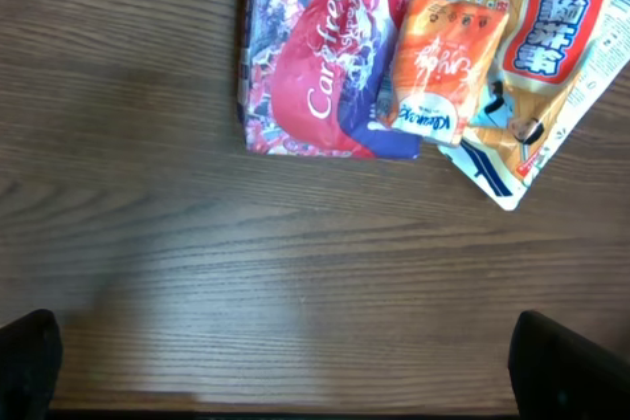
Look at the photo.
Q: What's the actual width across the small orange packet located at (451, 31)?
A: 50 mm
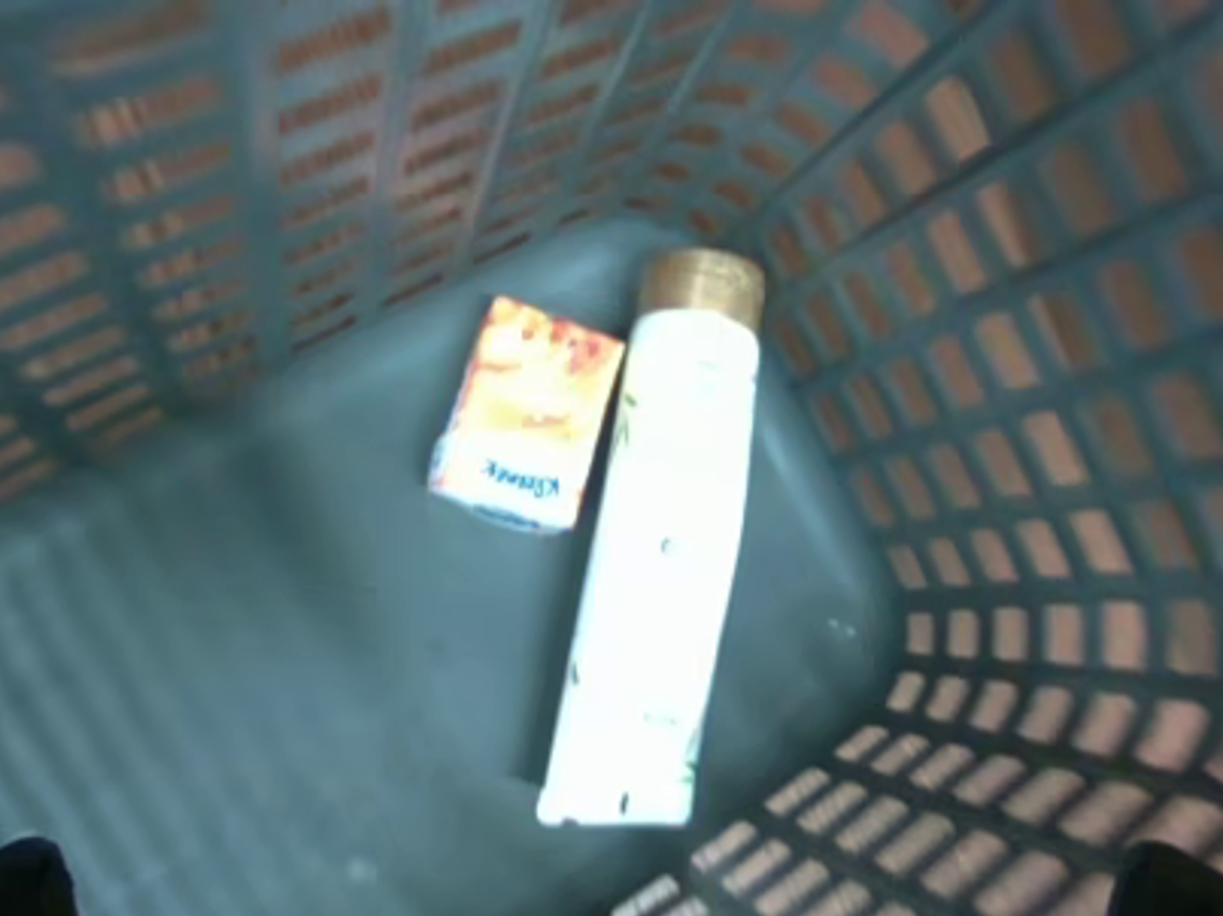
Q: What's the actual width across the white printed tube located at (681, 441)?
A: 55 mm
